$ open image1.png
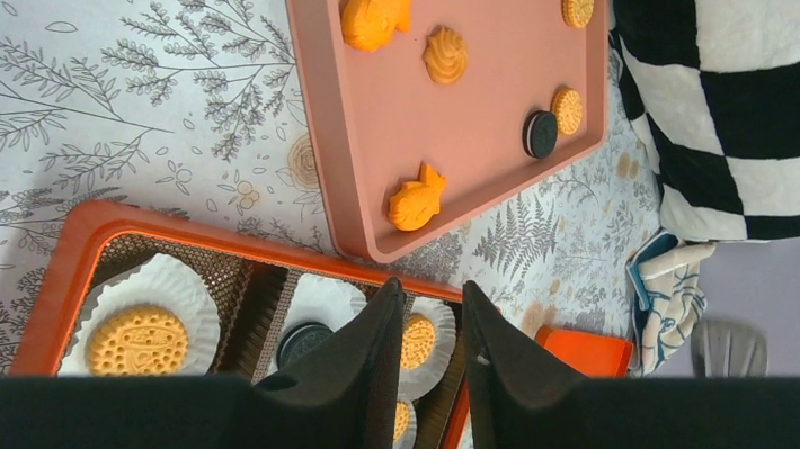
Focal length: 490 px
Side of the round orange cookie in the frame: left.
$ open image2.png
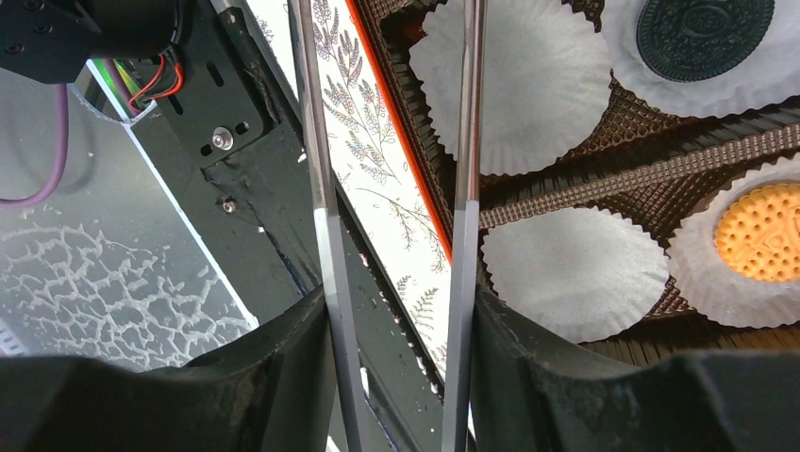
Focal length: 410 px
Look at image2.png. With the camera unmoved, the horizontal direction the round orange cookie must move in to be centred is left.
